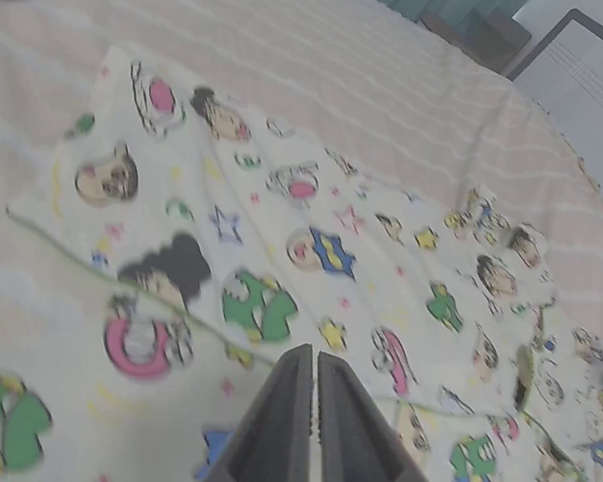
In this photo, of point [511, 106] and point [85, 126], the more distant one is point [511, 106].
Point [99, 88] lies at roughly 0.220 m from the camera.
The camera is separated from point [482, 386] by 0.256 m.
